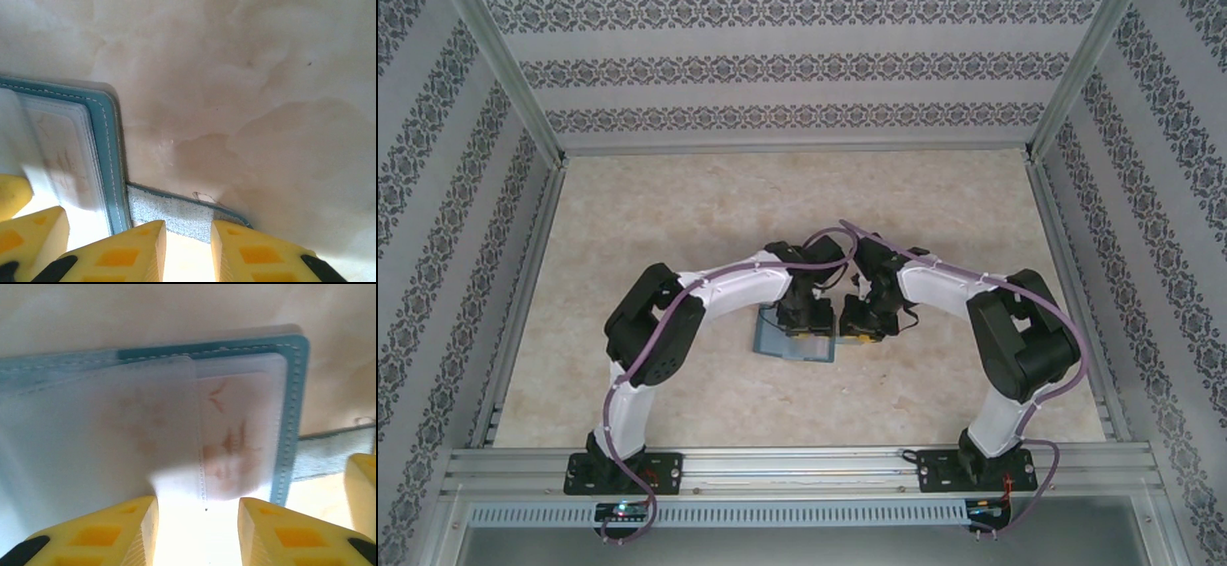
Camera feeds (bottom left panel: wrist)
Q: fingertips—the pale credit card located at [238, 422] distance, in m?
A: 0.033
